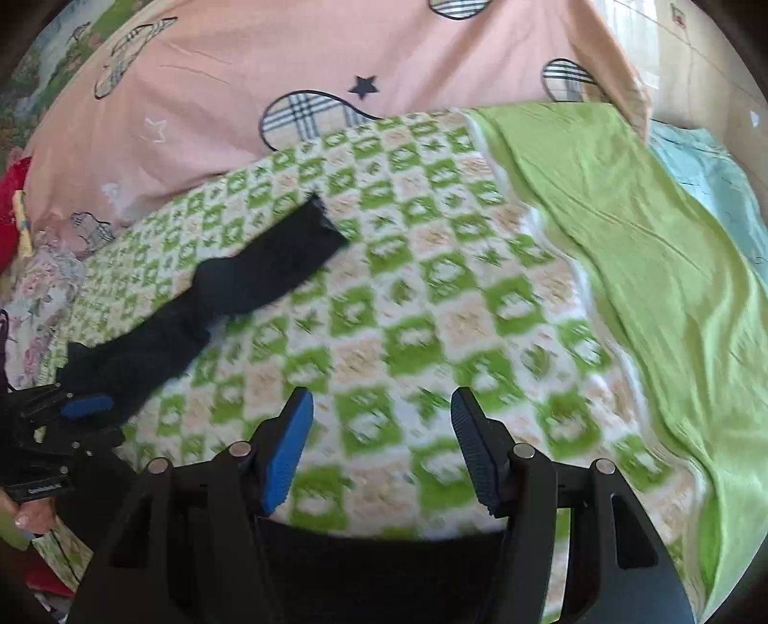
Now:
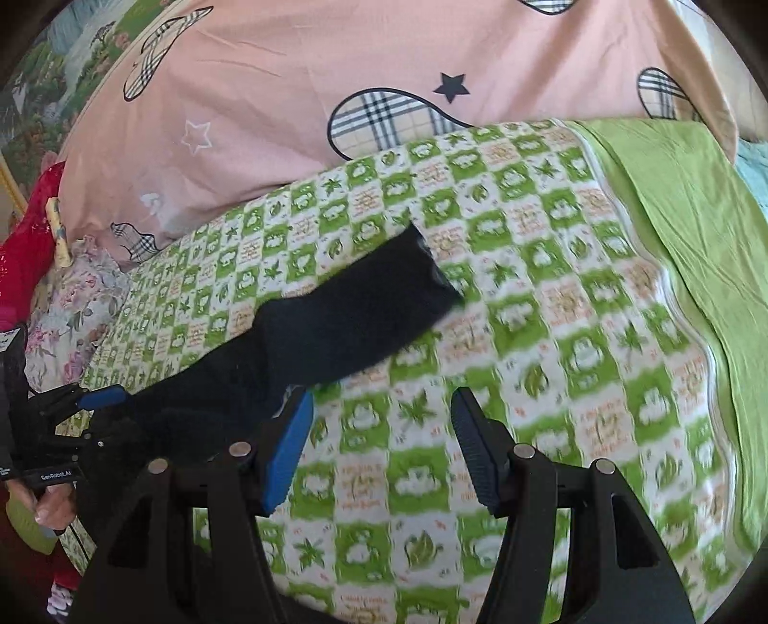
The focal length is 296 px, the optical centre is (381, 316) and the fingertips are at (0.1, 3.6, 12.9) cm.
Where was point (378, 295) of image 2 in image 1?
[284, 245]
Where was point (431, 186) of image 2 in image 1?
[337, 166]
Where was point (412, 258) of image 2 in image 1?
[310, 215]
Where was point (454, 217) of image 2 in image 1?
[351, 187]
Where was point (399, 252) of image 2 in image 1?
[301, 213]
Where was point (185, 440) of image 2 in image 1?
[129, 383]
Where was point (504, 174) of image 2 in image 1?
[396, 152]
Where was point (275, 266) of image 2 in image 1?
[211, 238]
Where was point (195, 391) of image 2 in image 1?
[141, 340]
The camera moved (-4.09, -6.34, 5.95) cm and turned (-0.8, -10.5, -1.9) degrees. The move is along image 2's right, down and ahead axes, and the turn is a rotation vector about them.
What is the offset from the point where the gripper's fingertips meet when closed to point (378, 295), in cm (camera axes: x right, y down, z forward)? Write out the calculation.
Match in image 1: (284, 245)
Lens distortion: too large to triangulate
Estimated depth ~ 24.5 cm
Right of the camera = (x - centre x) * depth / focal length = (378 - 381) * 24.5 / 296 = -0.2 cm
Down from the camera = (y - centre y) * depth / focal length = (295 - 316) * 24.5 / 296 = -1.7 cm
Offset = (right, down, depth) - fingertips = (-0.2, -1.7, 24.5) - (0.1, 3.6, 12.9) = (-0.3, -5.3, 11.6) cm
Between the fingers? no
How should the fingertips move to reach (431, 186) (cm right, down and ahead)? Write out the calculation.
Match in image 1: (337, 166)
Lens distortion: too large to triangulate
Estimated depth ~ 29.3 cm
Right of the camera ~ 5.4 cm
Down from the camera ~ -14.0 cm
Offset = (right, down, depth) - fingertips = (5.4, -14.0, 29.3) - (0.1, 3.6, 12.9) = (5.3, -17.6, 16.4) cm
Between the fingers? no
